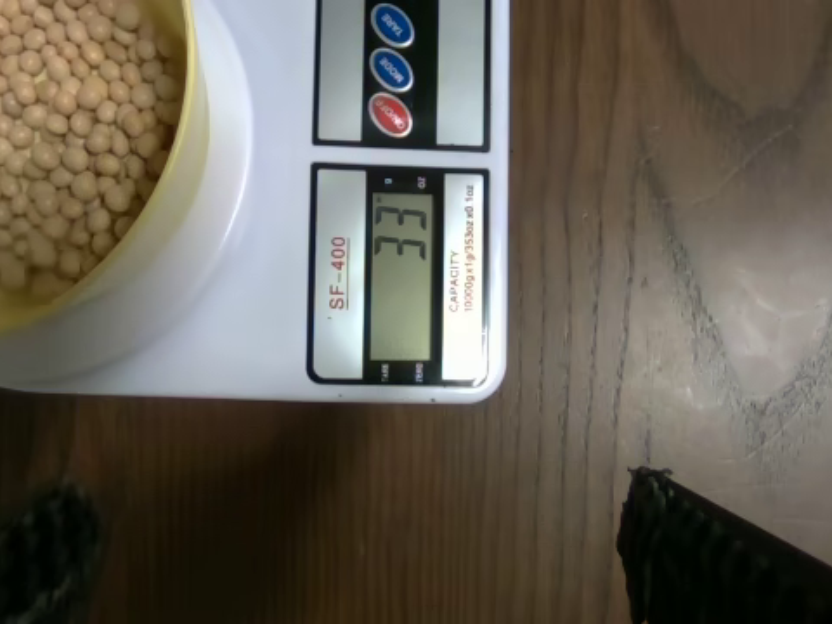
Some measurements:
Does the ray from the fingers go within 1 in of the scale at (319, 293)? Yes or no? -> yes
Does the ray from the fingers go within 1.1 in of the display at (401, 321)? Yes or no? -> yes
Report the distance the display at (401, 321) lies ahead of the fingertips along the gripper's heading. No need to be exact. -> 3 in
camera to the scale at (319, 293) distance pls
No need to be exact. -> 7 in
